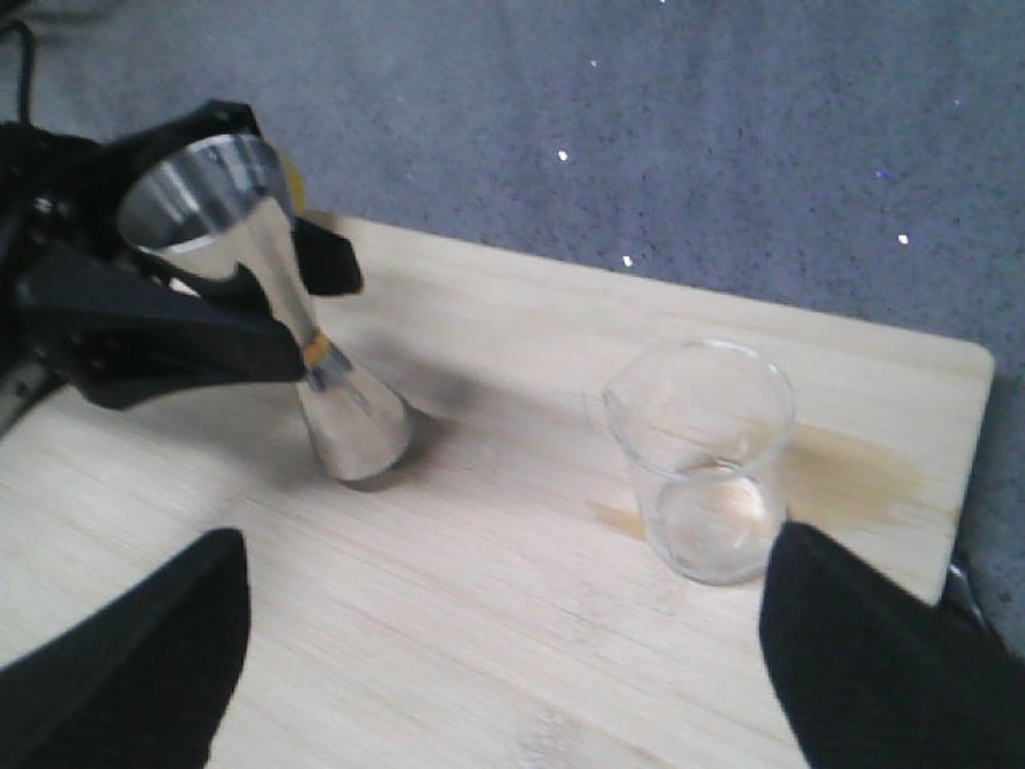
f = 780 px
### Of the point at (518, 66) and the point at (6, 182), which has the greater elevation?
The point at (6, 182) is higher.

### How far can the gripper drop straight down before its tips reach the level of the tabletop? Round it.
The tips are 0.12 metres up.

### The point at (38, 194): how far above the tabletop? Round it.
Its height is 0.13 metres.

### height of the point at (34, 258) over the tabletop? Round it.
Its height is 0.12 metres.

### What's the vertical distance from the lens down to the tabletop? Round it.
The camera is at 0.23 metres.

